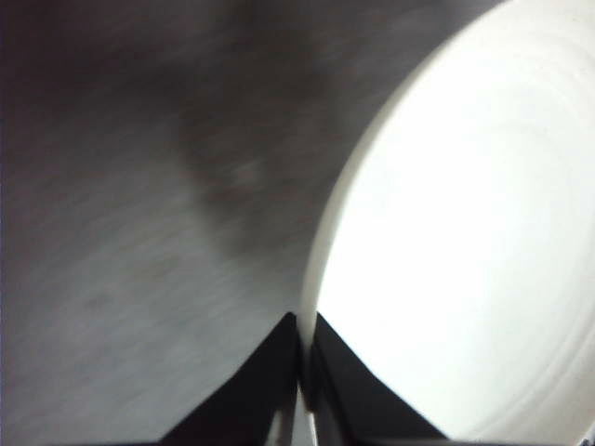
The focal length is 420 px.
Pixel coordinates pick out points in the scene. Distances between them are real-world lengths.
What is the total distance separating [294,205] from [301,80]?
66 mm

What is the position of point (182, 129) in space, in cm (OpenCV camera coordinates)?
(-5.5, -4.3, 19.2)

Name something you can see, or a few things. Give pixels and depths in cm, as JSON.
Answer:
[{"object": "white plate", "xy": [465, 242], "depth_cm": 16.9}]

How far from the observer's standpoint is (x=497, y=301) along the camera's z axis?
19.5cm

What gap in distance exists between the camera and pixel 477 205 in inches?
6.47

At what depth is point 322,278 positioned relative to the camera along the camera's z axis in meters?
0.095

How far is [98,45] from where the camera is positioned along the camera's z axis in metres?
0.170

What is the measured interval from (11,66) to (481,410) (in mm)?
244

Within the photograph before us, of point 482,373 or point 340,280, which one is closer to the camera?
point 340,280

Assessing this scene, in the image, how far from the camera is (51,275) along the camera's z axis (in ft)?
0.570

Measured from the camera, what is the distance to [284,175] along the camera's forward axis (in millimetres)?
223

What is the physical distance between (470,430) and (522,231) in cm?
9.4

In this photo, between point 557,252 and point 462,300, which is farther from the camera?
point 557,252

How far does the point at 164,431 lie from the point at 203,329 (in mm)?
53

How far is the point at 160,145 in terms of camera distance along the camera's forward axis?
0.188 metres

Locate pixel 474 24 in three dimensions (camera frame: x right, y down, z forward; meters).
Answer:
(0.052, -0.061, 0.130)

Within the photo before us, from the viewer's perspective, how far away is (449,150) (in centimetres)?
14.4

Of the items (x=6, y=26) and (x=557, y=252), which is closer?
(x=6, y=26)
